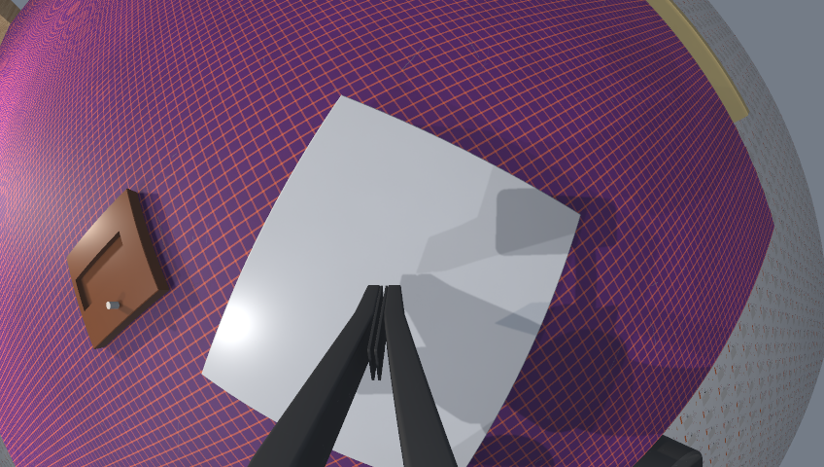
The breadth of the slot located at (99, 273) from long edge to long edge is 2.7 centimeters.
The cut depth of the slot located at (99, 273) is 0.6 centimeters.
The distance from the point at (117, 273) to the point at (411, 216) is 21.0 centimeters.
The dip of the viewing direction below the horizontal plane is 80 deg.
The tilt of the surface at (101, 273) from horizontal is 0 deg.
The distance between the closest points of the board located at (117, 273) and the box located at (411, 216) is 5.9 centimeters.
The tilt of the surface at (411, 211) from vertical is 90 deg.
